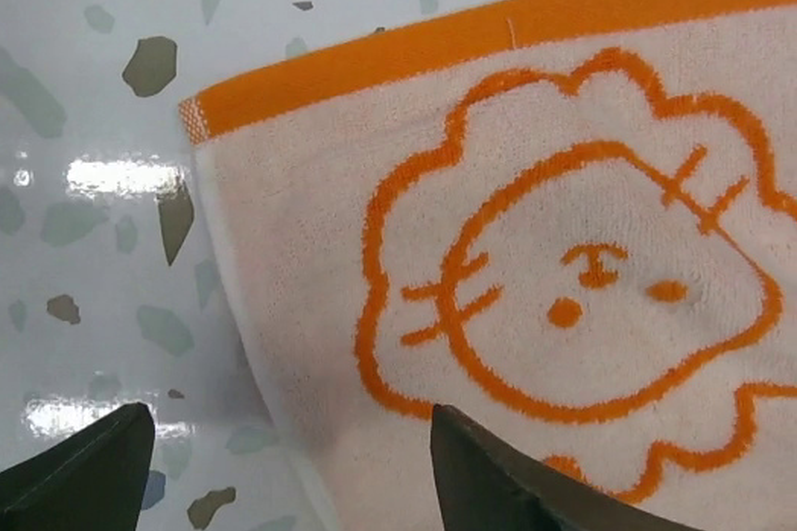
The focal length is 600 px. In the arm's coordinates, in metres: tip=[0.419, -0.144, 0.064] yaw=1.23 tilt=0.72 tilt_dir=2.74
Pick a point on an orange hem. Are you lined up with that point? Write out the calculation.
Orange hem: at (627, 3)
Spot straight below the gripper: (287, 375)
Offset right in the picture ≈ 0.106 m
Offset up in the picture ≈ 0.118 m
Picture right, in the arm's axes = (cos(yaw), sin(yaw)) = (cos(1.23), sin(1.23)) = (0.334, 0.942)
Picture up, in the arm's axes = (-sin(yaw), cos(yaw)) = (-0.942, 0.334)
Move = offset right × picture right + offset up × picture up = 0.106 × (0.334, 0.942) + 0.118 × (-0.942, 0.334) = (-0.076, 0.139) m
Goal = tip + move = (0.419, -0.144) + (-0.076, 0.139) = (0.343, -0.005) m
Length of the move = √((-0.076)² + 0.139²) = 0.158 m
Lined up (within 0.02 m)? 0.158 ≥ 0.02, so no
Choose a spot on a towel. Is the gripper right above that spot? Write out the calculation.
Towel: at (516, 212)
Spot straight below the gripper: (287, 375)
Offset right in the picture ≈ 0.074 m
Offset up in the picture ≈ 0.054 m
Picture right, in the arm's axes = (cos(yaw), sin(yaw)) = (cos(1.23), sin(1.23)) = (0.334, 0.942)
Picture up, in the arm's axes = (-sin(yaw), cos(yaw)) = (-0.942, 0.334)
Move = offset right × picture right + offset up × picture up = 0.074 × (0.334, 0.942) + 0.054 × (-0.942, 0.334) = (-0.026, 0.088) m
Goal = tip + move = (0.419, -0.144) + (-0.026, 0.088) = (0.393, -0.056) m
Length of the move = √((-0.026)² + 0.088²) = 0.092 m
Lined up (within 0.02 m)? 0.092 ≥ 0.02, so no
